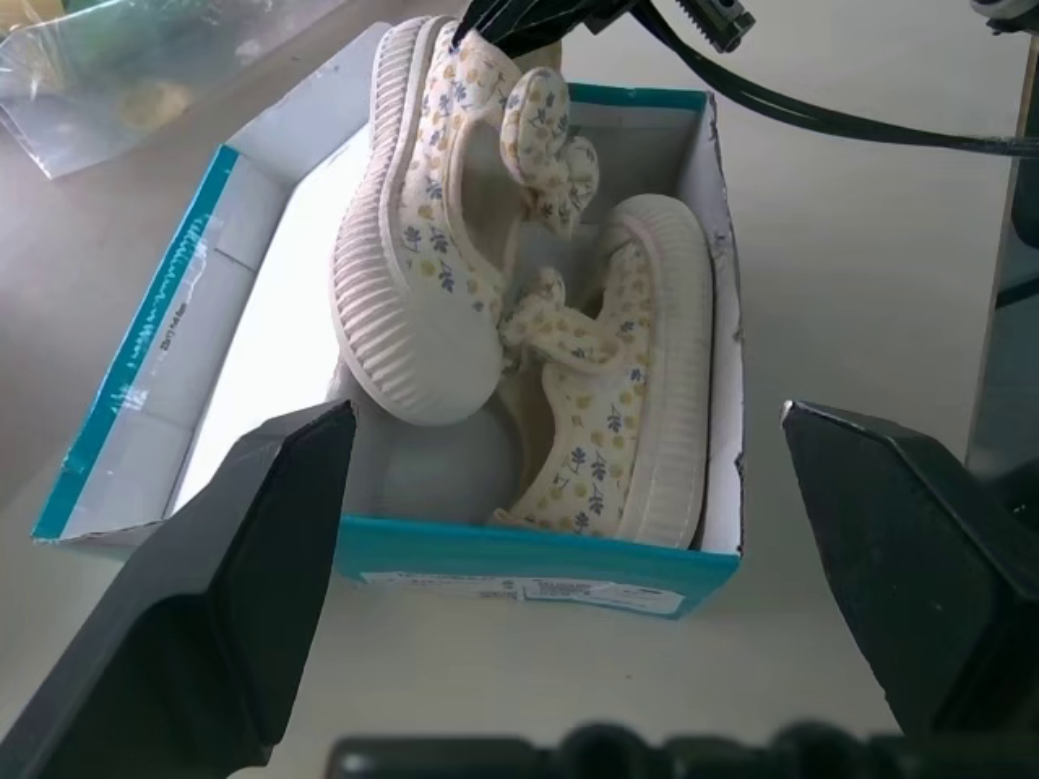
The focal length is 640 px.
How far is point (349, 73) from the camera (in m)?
0.269
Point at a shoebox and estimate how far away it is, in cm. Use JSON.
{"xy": [229, 348], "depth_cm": 27.4}
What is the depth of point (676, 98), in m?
0.262
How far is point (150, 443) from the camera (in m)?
0.234
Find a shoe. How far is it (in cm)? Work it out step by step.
Location: (474, 154)
Edges: (420, 425), (501, 52)
Apparent span = √((501 − 420)² + (425 − 52)²) = 382 px
Real span ≈ 12.3 cm
Depth = focal length × real span ÷ apparent span = 640 × 12.3 ÷ 382 = 20.6 cm
